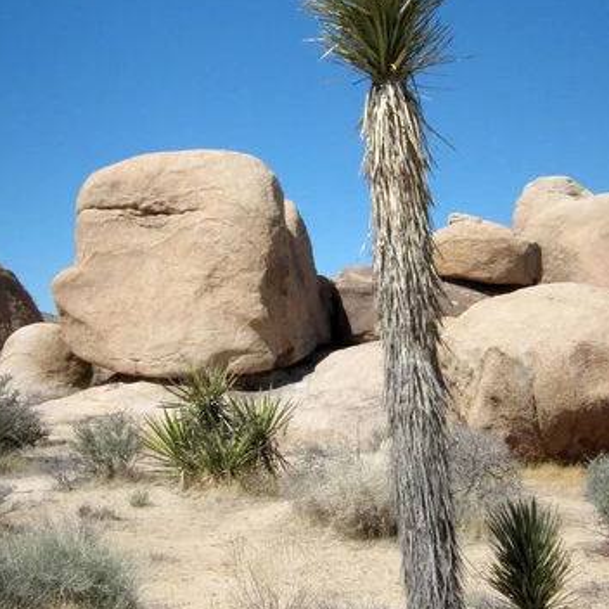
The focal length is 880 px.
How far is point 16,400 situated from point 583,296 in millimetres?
10154

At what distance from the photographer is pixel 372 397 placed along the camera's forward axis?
15.4 m

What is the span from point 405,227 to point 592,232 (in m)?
16.7

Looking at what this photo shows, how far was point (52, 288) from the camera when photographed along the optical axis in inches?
762

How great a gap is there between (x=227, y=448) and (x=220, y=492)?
73cm

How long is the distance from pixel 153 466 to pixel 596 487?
7436 millimetres

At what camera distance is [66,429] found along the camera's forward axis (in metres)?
16.8

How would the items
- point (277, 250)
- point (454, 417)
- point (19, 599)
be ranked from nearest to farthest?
point (19, 599)
point (454, 417)
point (277, 250)

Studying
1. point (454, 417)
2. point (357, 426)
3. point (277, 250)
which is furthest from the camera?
point (277, 250)

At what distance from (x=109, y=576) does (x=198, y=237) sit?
36.9 feet

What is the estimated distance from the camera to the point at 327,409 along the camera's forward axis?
15.5 m

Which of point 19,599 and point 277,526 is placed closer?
point 19,599

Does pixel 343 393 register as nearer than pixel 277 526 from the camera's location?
No

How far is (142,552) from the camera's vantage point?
9.26 meters

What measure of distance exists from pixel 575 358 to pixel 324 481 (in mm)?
3951

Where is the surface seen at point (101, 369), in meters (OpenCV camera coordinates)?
(-4.51, 1.44, 19.76)

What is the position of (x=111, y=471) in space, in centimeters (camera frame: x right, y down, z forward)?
(-296, 256, 1364)

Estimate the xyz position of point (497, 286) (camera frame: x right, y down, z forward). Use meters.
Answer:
(4.21, -0.40, 19.07)

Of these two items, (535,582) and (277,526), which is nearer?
(535,582)

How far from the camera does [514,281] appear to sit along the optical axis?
18967 mm

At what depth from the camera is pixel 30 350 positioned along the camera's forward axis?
20042mm

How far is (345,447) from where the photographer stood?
522 inches

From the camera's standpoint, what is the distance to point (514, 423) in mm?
12218
